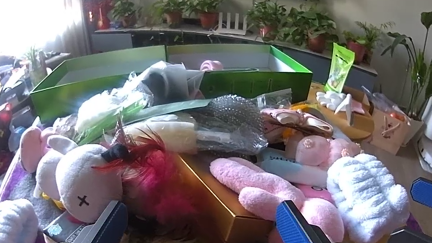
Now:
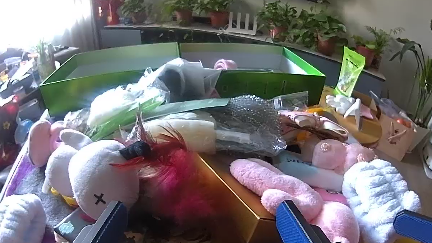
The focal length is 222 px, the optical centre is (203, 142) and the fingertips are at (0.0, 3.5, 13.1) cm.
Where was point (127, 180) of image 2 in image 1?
[108, 182]
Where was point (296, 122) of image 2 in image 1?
[278, 120]
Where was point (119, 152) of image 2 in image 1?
[100, 155]
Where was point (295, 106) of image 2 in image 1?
[279, 104]
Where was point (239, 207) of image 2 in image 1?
[217, 205]
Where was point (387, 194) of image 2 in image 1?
[372, 188]
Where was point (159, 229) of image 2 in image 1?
[143, 229]
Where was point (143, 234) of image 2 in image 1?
[128, 235]
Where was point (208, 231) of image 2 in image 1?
[190, 230]
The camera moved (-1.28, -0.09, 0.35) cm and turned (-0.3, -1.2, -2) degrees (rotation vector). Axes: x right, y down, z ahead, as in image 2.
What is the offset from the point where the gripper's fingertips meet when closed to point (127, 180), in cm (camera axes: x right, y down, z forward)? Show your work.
Same point in image 1: (108, 182)
Lens distortion: too large to triangulate
Estimated depth ≈ 14.5 cm
Right of the camera ≈ -5.2 cm
Down from the camera ≈ 2.6 cm
Offset = (right, down, depth) - fingertips = (-5.2, 2.6, 14.5) - (0.0, 3.5, 13.1) = (-5.2, -0.9, 1.4) cm
Is that point where the fingertips would close? no
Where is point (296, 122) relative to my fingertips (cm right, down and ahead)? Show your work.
Same point in image 1: (278, 120)
Lens distortion: too large to triangulate
Estimated depth ≈ 21.3 cm
Right of the camera ≈ 9.6 cm
Down from the camera ≈ -2.1 cm
Offset = (right, down, depth) - fingertips = (9.6, -2.1, 21.3) - (0.0, 3.5, 13.1) = (9.6, -5.6, 8.2) cm
Is that point where the fingertips would close? no
